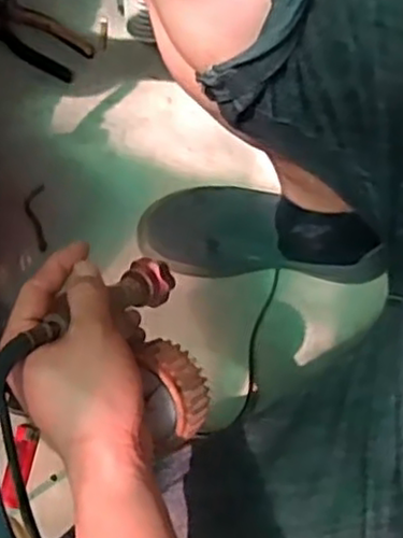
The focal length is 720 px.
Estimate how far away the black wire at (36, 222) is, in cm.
83.4
